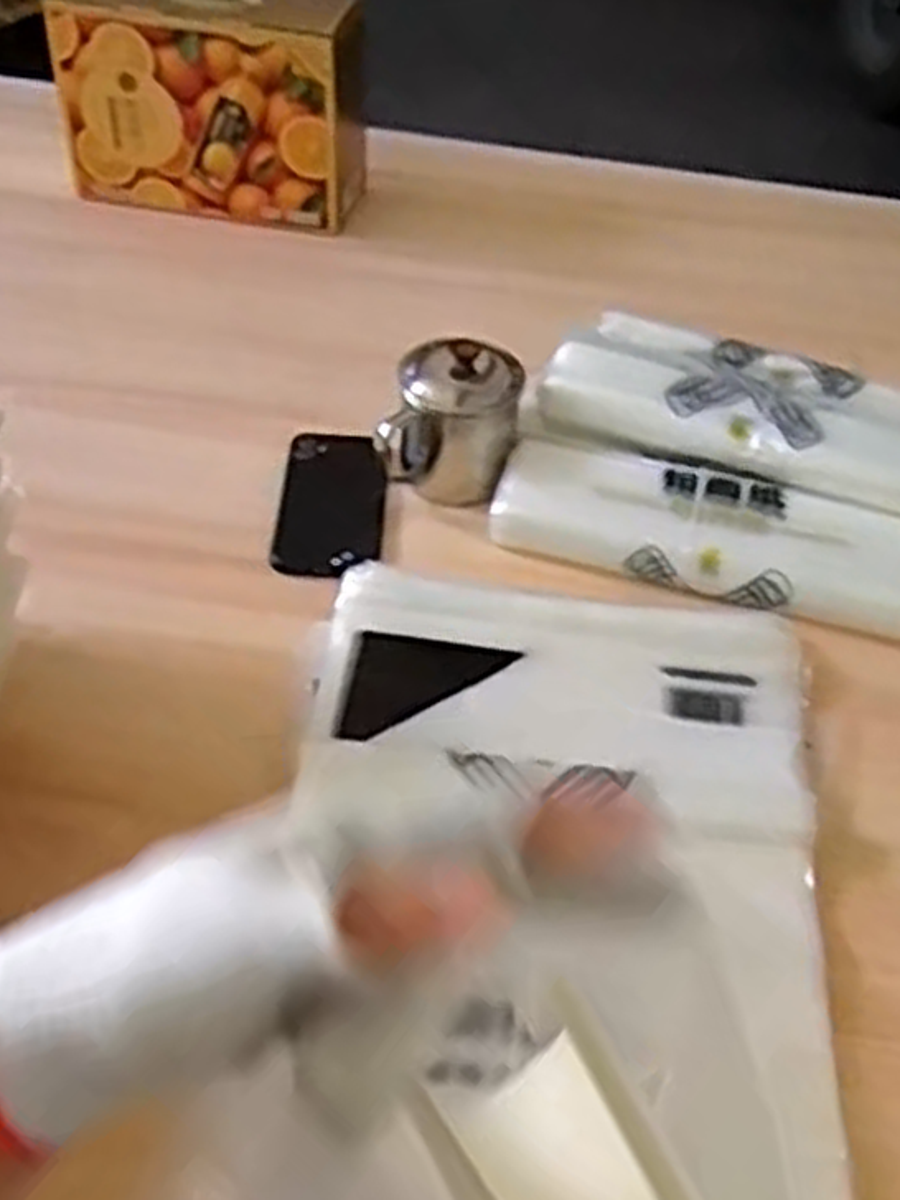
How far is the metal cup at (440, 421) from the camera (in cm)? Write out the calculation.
Opposite edges: (485, 341), (429, 503)
True size ~ 12.8 cm
Apparent size = sqrt((485 - 429)**2 + (503 - 341)**2) = 171 px
Focal length ~ 1240 px
Distance from the camera = focal length * true size / apparent size = 1240 * 12.8 / 171 = 92.8 cm
